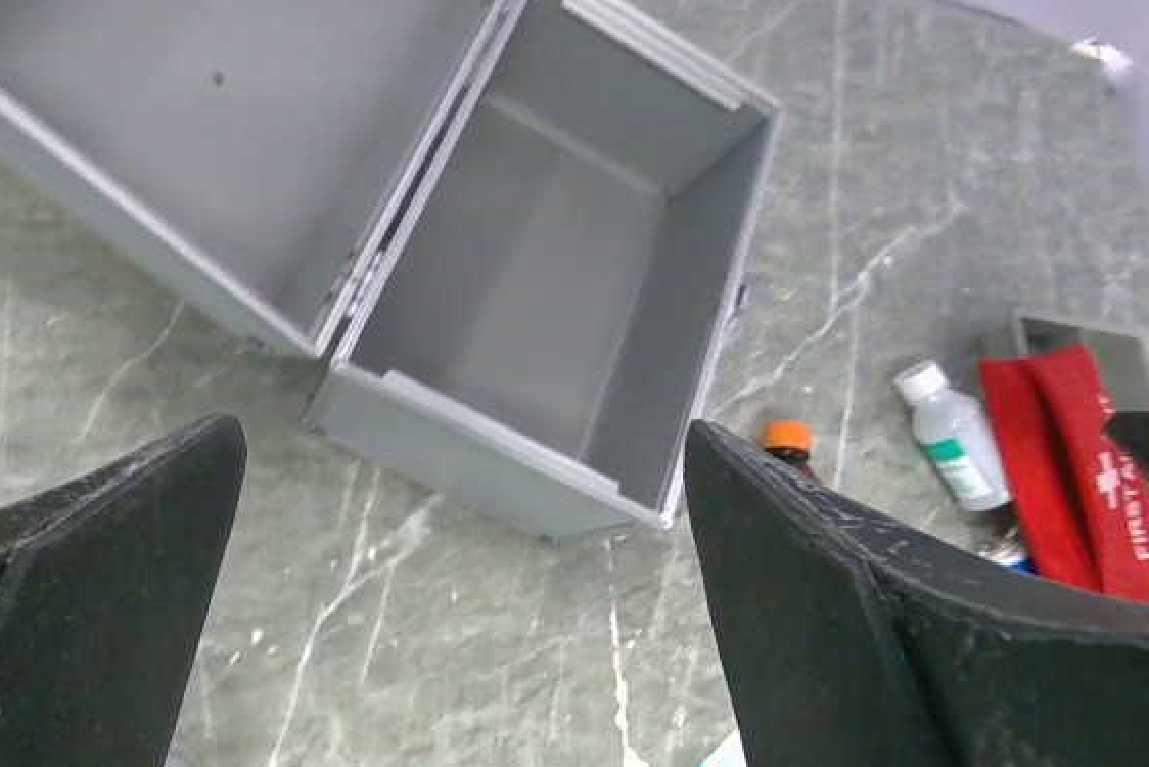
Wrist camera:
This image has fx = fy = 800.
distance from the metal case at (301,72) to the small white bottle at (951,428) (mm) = 459
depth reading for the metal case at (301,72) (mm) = 345
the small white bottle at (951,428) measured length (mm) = 106
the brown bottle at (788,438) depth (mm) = 483
